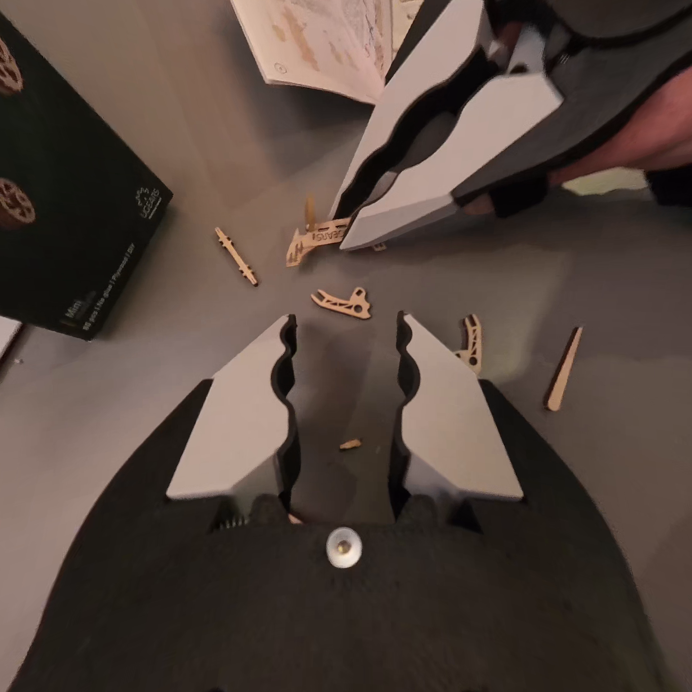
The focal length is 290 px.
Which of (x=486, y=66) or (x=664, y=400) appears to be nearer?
(x=486, y=66)

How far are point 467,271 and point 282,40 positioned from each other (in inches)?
6.36

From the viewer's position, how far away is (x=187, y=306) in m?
0.163

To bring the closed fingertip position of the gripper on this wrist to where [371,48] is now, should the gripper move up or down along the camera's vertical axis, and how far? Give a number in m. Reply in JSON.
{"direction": "up", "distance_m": 0.167}

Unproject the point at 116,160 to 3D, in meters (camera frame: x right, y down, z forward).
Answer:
(-0.106, -0.086, 0.134)

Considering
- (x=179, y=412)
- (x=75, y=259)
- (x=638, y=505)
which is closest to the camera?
(x=179, y=412)

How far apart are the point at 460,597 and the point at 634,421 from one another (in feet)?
0.628

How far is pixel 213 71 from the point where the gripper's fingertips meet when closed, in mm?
190

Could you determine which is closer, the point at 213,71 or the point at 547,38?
the point at 547,38

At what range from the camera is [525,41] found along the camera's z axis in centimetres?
11.1

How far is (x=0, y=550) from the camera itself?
13.7 centimetres

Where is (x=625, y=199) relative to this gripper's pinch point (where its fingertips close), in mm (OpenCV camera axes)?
(185, -81, 40)

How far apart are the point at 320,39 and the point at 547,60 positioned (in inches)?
5.61

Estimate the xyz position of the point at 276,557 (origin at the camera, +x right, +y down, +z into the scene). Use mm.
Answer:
(-11, 35, 48)

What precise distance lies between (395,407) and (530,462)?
0.094 meters

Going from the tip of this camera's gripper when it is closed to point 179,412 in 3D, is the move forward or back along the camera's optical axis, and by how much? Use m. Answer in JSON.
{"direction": "back", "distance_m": 0.072}

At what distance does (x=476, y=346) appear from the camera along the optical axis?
165mm

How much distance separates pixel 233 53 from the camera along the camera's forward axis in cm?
19.4

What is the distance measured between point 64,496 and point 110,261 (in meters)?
0.118

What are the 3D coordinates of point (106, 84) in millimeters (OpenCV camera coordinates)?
(-152, -166, 184)

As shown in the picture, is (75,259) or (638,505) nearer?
(75,259)

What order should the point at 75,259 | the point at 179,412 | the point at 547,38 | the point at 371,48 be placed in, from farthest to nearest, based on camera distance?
the point at 371,48 → the point at 75,259 → the point at 547,38 → the point at 179,412

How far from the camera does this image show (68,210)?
12.3 centimetres

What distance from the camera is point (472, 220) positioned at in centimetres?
18.3

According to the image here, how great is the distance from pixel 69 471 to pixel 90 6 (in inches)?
11.62

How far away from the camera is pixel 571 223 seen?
187mm

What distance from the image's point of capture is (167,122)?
182 mm
